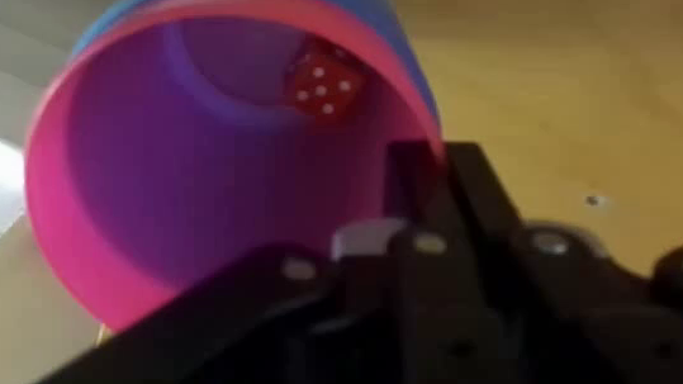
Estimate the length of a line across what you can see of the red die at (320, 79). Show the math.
Physical size ≈ 2.0 cm
Edges: (293, 64), (355, 99)
Apparent size = √((355 - 293)² + (99 - 64)²) = 71 px
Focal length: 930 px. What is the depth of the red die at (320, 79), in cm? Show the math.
Distance from the camera = focal length × physical size / apparent size = 930 × 2.0 / 71 = 26.2 cm
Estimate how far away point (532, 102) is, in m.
0.279
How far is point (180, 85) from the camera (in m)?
0.245
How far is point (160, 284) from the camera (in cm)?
19.4
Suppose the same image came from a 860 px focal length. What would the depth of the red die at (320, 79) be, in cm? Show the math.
Distance from the camera = focal length × physical size / apparent size = 860 × 2.0 / 71 = 24.2 cm
